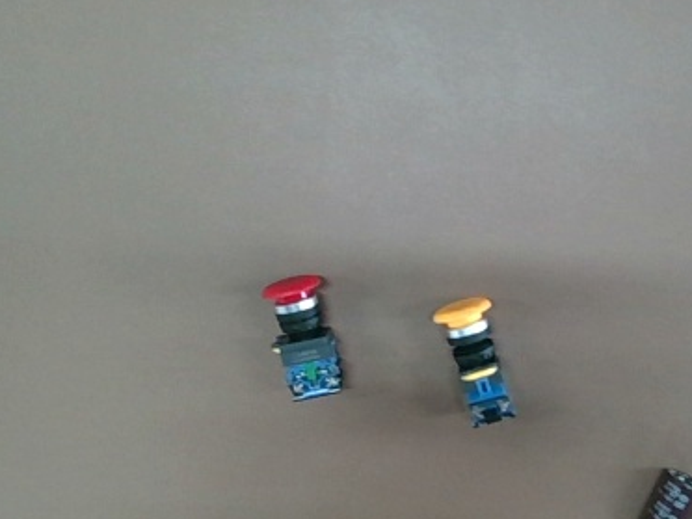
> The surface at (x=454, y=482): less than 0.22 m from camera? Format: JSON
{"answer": false}
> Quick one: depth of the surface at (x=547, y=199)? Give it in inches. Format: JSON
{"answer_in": 18}
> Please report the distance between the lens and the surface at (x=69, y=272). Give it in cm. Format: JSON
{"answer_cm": 52}
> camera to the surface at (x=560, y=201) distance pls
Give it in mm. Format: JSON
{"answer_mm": 464}
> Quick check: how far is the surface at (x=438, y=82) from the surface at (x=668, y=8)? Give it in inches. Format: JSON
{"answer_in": 6}
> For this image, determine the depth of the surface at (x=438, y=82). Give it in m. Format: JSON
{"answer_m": 0.47}
